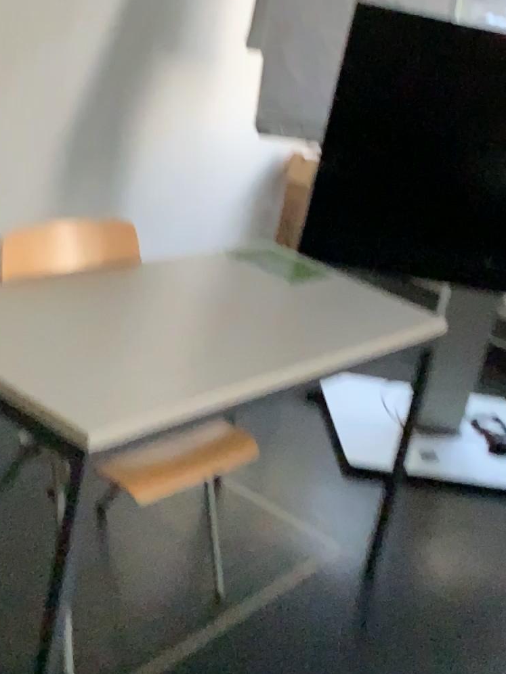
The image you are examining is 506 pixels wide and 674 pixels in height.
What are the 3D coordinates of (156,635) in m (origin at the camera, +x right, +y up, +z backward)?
(-0.21, -0.65, -2.45)

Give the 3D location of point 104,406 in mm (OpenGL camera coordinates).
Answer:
(-245, -114, -1808)

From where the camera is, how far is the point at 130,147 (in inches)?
150

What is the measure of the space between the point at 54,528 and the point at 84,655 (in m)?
0.35

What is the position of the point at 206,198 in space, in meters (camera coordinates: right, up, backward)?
(-0.18, 0.55, -4.24)

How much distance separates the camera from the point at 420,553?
3013 millimetres

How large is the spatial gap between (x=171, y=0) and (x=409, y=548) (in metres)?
2.00

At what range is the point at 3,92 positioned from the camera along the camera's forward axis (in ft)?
10.6

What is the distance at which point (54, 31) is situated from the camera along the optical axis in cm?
329

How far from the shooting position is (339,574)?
2818mm

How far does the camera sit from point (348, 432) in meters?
3.53

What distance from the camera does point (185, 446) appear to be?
2.53 m

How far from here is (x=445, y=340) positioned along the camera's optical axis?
3.72 meters

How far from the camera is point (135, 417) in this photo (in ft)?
5.96
